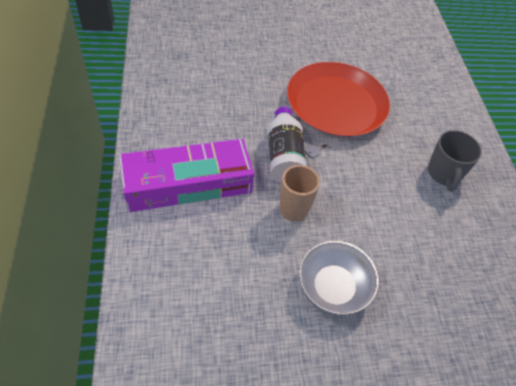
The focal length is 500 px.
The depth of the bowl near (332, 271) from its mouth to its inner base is 28 millimetres.
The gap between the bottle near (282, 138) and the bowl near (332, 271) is 128 millimetres.
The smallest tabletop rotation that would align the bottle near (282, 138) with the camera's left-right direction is 88°.
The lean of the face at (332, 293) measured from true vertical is 90°.
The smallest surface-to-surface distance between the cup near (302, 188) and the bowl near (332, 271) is 58 millimetres.
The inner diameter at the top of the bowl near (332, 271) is 108 millimetres.
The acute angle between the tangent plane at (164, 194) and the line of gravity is 0°.
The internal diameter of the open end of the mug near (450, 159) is 68 millimetres.
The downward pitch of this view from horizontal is 54°.
